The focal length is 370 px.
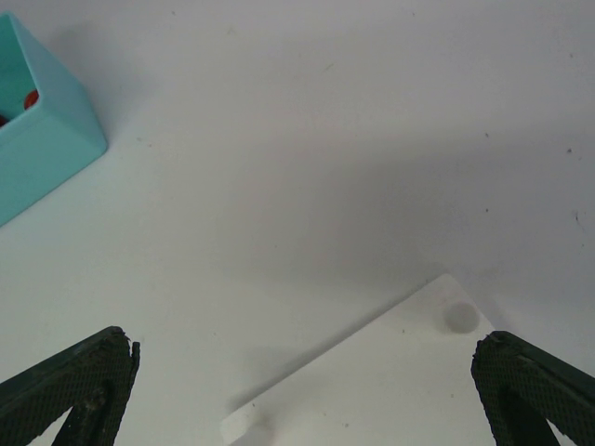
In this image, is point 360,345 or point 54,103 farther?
point 54,103

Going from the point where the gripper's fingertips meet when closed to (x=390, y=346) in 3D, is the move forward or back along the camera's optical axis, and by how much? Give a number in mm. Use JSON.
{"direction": "forward", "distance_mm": 104}

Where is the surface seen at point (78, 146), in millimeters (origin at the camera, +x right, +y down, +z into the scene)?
(-173, -61, 284)

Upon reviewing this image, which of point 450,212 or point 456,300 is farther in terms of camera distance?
point 450,212

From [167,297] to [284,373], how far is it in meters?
0.096

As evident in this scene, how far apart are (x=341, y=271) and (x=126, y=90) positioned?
25.0 cm

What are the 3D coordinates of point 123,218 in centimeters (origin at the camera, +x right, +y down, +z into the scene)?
(-13.5, -0.4, 27.8)

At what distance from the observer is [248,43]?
0.303 metres

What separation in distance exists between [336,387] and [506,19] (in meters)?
0.272

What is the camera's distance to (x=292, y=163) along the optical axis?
258 millimetres

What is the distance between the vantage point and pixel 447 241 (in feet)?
0.713

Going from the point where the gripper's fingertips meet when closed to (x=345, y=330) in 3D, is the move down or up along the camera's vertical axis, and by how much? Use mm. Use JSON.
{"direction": "down", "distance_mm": 30}

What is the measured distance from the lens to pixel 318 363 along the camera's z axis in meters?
0.206

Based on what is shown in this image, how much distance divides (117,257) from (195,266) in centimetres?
6.6

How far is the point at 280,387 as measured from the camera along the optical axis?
0.206 m

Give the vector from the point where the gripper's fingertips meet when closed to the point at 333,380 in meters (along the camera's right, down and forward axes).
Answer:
(0.018, 0.054, 0.105)

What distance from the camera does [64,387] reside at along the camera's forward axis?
0.070 m

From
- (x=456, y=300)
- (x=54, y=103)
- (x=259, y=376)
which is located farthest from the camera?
(x=54, y=103)

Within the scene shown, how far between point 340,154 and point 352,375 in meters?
0.141

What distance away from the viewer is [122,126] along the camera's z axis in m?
0.308

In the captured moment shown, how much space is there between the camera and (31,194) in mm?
296

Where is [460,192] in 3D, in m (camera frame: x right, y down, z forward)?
(0.100, -0.020, 0.224)

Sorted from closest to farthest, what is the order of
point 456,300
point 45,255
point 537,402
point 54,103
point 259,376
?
1. point 537,402
2. point 456,300
3. point 259,376
4. point 54,103
5. point 45,255

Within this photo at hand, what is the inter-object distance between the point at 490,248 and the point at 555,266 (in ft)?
0.111

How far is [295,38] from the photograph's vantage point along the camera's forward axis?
0.293 m

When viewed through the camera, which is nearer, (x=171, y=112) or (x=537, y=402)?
(x=537, y=402)

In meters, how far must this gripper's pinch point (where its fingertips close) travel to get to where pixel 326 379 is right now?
0.120
